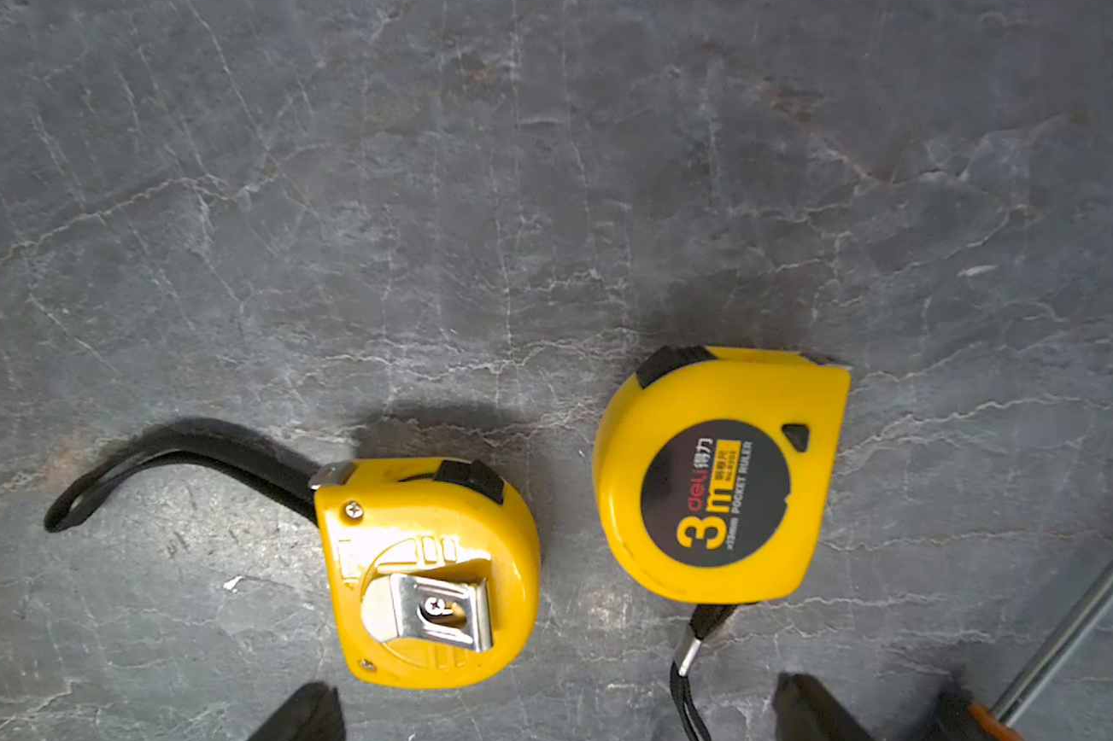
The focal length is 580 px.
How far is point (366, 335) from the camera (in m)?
0.15
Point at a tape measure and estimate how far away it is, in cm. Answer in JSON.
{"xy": [715, 447], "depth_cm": 13.1}
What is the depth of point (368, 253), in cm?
14.8
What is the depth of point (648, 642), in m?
0.18
